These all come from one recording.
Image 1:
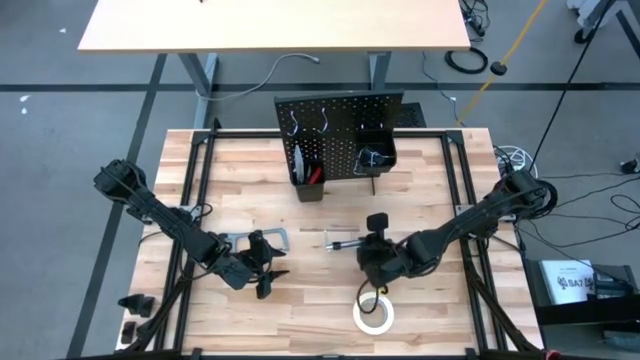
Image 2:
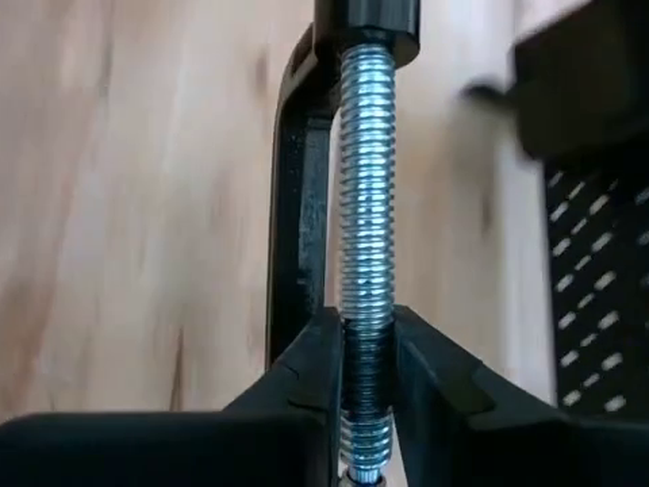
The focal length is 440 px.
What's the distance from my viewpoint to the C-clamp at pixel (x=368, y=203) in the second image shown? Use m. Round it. 0.09 m.
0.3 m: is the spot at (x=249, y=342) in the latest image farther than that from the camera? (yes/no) No.
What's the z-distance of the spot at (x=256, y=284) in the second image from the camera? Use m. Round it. 0.21 m.
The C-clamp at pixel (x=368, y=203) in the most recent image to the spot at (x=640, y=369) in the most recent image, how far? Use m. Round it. 0.26 m.
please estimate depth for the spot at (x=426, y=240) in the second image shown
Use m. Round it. 0.28 m.
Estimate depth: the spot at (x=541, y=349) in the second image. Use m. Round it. 0.34 m.
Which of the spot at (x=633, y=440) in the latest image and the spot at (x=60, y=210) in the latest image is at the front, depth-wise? The spot at (x=633, y=440) in the latest image.
